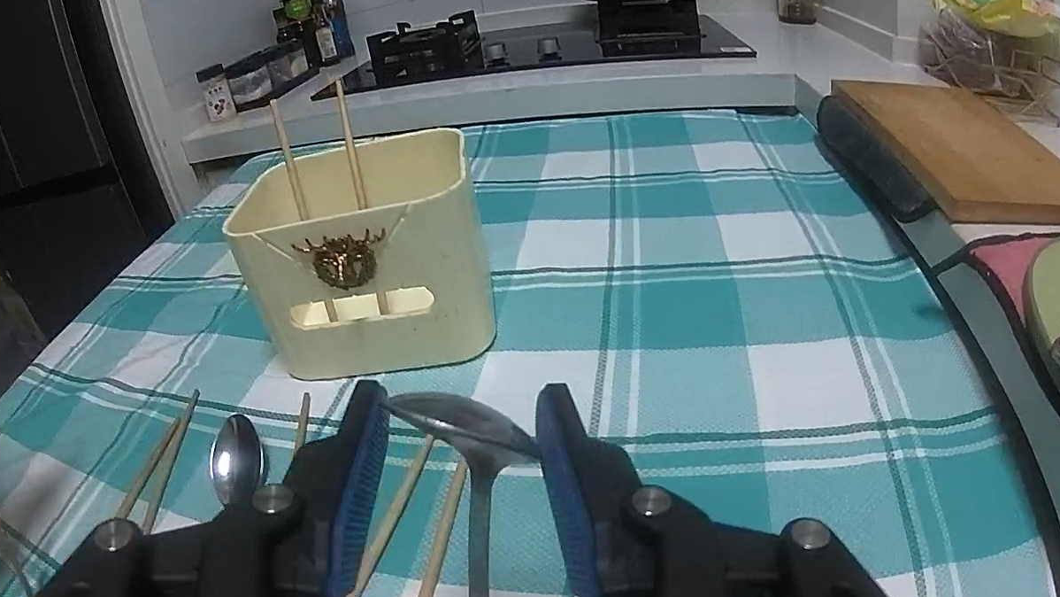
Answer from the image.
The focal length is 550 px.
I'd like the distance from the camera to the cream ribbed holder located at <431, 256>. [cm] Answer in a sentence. From where the picture was taken, the cream ribbed holder located at <431, 256> is about 32.4cm away.
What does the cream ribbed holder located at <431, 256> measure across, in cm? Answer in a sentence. The cream ribbed holder located at <431, 256> has a width of 15.5cm.
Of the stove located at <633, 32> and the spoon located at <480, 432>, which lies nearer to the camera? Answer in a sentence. Of the stove located at <633, 32> and the spoon located at <480, 432>, the shallower in depth is the spoon.
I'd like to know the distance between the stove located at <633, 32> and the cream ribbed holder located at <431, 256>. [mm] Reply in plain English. Straight-line distance, the stove located at <633, 32> to the cream ribbed holder located at <431, 256>: 742mm.
